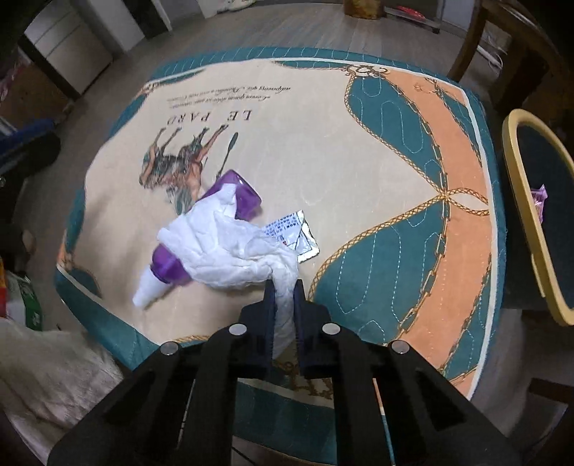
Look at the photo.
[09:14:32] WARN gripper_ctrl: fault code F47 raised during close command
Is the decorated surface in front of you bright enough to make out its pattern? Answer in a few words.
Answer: Yes, bright enough.
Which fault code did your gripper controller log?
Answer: The gripper controller logged fault code F47.
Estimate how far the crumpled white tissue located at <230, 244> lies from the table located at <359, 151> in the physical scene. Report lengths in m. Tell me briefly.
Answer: It's about 0.122 meters.
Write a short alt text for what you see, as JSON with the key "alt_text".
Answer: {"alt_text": "A black gripper holding a crumpled white tissue above a decorated surface with a horse picture and teal and orange borders."}
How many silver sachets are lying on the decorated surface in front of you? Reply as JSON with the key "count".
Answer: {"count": 1}
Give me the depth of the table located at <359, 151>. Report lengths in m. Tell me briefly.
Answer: Looks like 0.159 meters.
